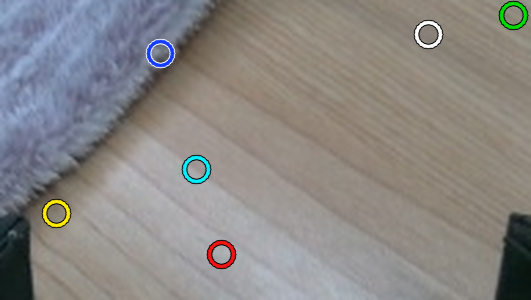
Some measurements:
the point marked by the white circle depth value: 15.6 centimetres
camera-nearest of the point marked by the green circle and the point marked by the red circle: the point marked by the red circle
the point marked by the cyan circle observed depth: 13.8 centimetres
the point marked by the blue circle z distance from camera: 14.2 centimetres
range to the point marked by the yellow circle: 13.3 centimetres
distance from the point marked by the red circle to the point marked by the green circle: 9.5 centimetres
